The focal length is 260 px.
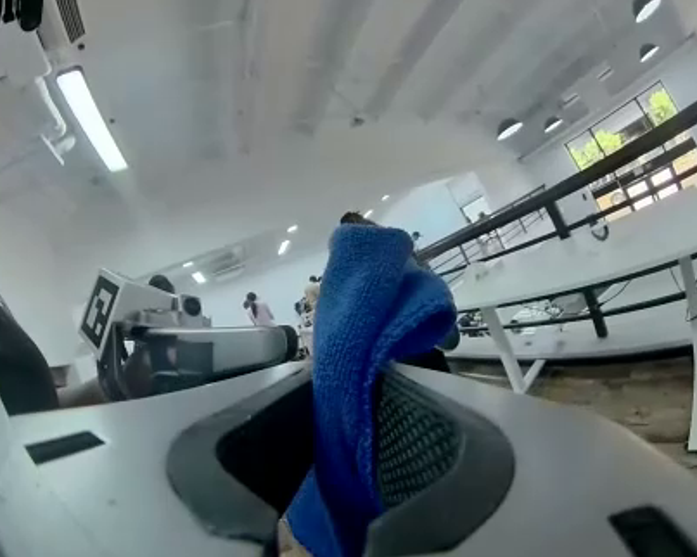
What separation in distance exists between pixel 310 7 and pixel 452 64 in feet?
10.236

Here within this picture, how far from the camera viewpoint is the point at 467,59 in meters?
3.618

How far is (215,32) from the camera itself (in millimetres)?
1665

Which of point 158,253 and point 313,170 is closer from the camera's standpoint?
point 158,253

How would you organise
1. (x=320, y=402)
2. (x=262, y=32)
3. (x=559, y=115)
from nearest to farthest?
(x=320, y=402) < (x=262, y=32) < (x=559, y=115)

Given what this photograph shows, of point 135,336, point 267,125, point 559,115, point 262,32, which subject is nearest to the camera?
point 135,336

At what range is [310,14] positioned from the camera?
203.5 cm

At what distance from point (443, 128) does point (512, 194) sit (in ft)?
9.316

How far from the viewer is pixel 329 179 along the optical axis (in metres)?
4.435

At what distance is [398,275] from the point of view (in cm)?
10.3

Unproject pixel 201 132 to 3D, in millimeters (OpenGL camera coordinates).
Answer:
(-2007, 1919, -2891)

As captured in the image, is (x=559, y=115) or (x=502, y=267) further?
(x=559, y=115)

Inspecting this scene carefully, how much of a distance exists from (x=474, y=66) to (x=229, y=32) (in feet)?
15.107

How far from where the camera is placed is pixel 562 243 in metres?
1.159

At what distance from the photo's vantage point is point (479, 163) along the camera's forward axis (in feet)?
19.626

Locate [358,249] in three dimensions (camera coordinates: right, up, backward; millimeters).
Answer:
(4, 11, -103)

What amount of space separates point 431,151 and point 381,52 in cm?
271.2

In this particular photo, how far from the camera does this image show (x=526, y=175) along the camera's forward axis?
6.478 meters

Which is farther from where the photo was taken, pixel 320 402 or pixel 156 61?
pixel 156 61

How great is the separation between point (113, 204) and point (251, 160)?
90.91 inches

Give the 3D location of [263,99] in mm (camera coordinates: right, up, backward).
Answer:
(-1198, 2464, -3013)

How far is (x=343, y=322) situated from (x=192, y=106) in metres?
3.623

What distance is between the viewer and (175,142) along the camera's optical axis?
283.2cm
